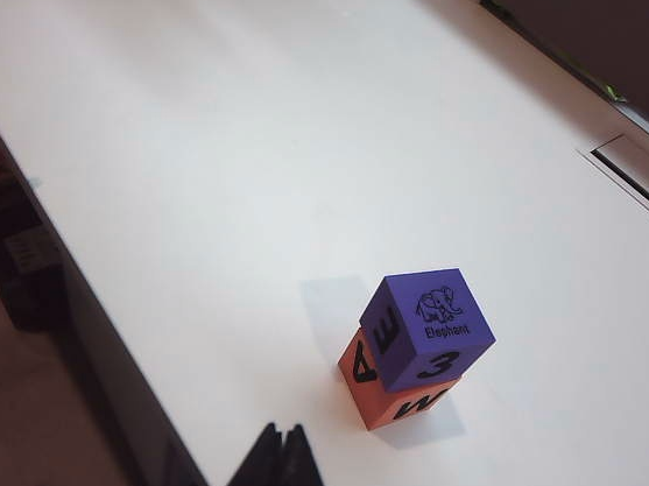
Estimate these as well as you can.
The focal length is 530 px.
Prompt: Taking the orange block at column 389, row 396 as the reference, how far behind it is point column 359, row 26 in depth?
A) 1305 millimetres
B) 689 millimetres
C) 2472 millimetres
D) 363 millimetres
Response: D

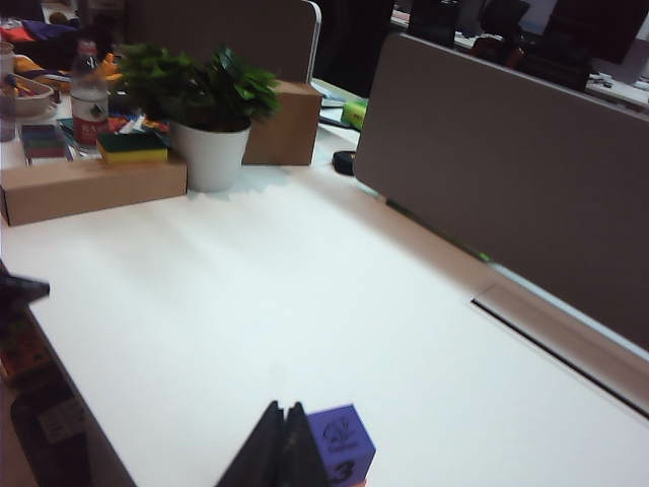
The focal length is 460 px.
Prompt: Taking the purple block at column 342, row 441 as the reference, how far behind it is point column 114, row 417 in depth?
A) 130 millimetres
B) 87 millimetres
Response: B

